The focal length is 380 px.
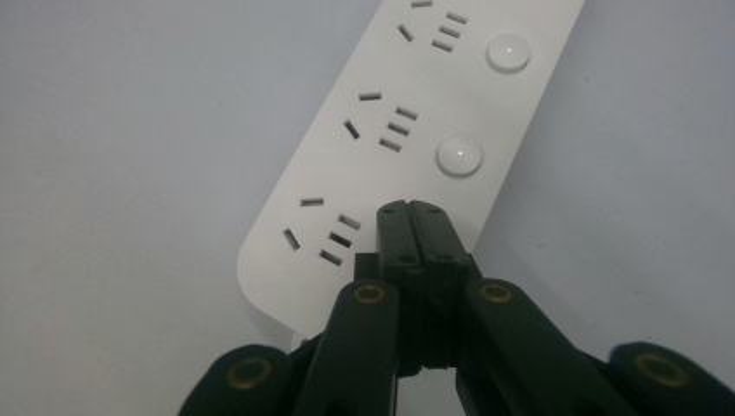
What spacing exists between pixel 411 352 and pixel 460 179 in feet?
0.213

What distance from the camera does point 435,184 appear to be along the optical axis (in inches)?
4.81

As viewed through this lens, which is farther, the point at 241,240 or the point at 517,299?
the point at 241,240

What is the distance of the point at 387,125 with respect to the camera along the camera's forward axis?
0.128 meters

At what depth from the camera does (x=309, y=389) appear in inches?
1.95

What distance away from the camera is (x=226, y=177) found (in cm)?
16.2

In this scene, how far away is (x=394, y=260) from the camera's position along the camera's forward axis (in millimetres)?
74

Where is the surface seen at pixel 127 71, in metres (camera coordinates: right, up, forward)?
(-0.114, 0.065, 0.178)

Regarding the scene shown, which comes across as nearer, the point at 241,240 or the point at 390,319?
the point at 390,319

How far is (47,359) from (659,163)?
0.840 ft

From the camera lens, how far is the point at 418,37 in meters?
0.135

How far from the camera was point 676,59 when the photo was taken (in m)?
0.160

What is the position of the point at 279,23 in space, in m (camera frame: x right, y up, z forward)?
(-0.041, 0.088, 0.178)

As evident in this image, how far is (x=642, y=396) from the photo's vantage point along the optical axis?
4.8 centimetres

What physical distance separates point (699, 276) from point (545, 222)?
0.192 ft

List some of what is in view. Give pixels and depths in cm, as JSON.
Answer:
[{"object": "round button", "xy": [460, 156], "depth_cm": 12.3}, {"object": "sockets", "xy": [382, 125], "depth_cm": 12.8}]

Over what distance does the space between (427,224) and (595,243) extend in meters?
0.095

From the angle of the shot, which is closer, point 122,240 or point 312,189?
point 312,189
